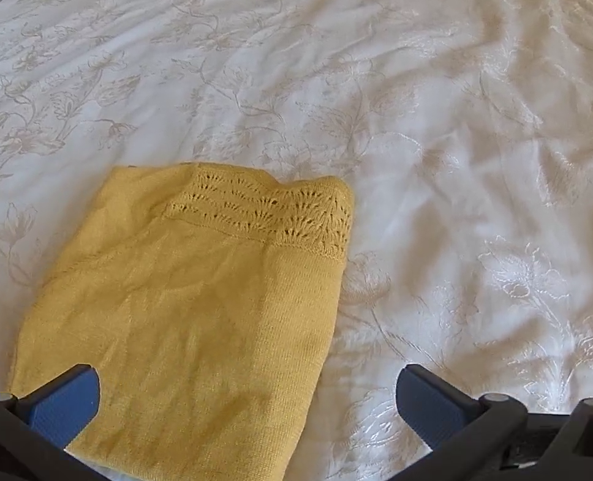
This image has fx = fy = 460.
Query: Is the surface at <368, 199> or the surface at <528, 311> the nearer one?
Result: The surface at <528, 311>.
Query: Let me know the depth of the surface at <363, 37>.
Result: 516 millimetres.
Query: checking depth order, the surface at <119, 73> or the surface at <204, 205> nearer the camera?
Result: The surface at <204, 205>.
